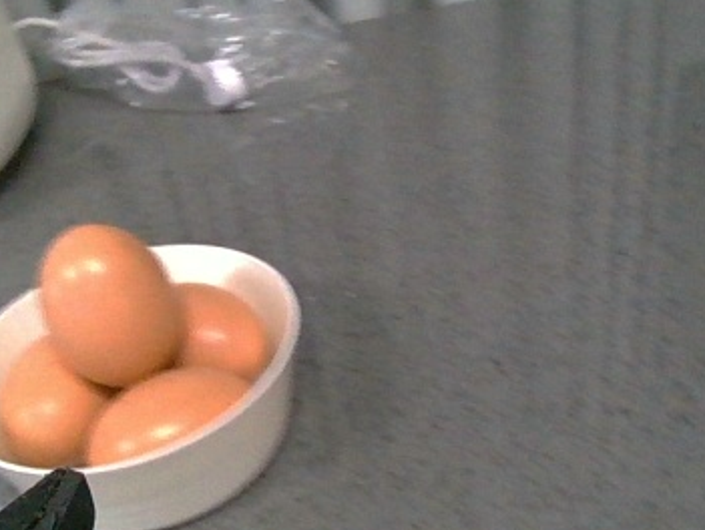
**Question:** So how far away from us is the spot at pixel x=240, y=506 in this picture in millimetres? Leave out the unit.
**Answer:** 256

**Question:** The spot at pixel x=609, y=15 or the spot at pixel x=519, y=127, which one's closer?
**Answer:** spot at pixel x=519, y=127

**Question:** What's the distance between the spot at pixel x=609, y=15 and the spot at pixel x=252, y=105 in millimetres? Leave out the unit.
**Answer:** 280

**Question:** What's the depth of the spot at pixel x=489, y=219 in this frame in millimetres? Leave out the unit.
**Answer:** 389

